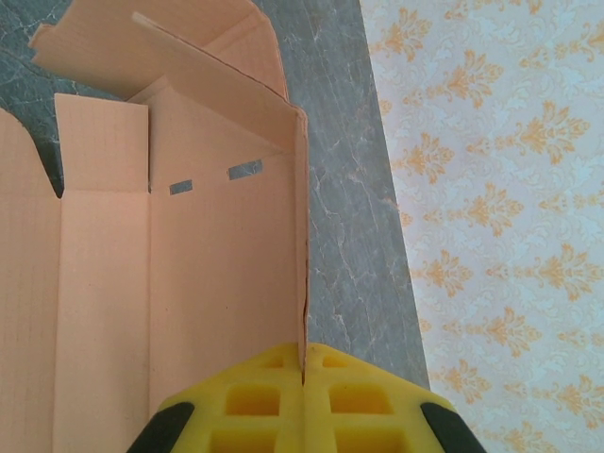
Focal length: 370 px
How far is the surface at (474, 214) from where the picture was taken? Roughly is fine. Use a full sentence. The picture puts the surface at (474, 214) at a depth of 42 cm.
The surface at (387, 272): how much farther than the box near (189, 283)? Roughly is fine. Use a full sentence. Measured from the camera, the surface at (387, 272) sits behind the box near (189, 283) by 25 cm.
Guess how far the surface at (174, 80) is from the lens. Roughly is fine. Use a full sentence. From the lens, the surface at (174, 80) is about 15 cm away.
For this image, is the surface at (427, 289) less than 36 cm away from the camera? nope
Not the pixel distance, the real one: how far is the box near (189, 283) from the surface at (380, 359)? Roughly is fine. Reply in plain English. Straight-line distance, the box near (189, 283) to the surface at (380, 359): 28 cm.
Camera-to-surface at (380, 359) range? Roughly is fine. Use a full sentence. Along the camera's viewing axis, the surface at (380, 359) is 38 cm out.
